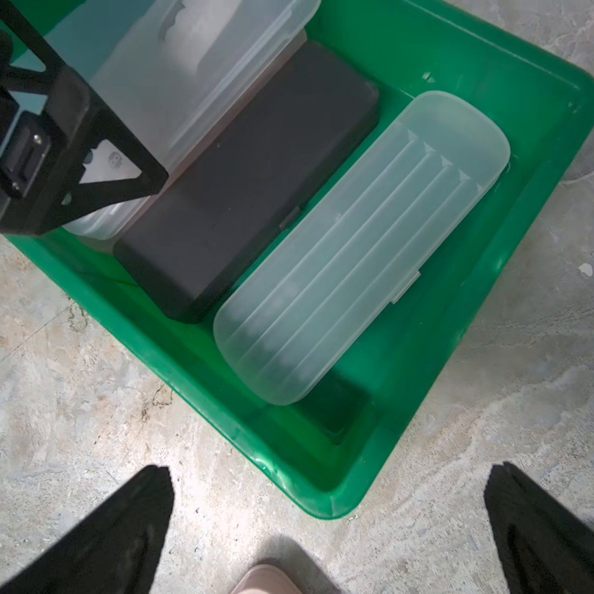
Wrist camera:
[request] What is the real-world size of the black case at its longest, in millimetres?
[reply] 198 mm
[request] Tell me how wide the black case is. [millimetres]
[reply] 75 mm
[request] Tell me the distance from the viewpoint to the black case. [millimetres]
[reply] 221 mm
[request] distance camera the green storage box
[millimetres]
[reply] 186 mm
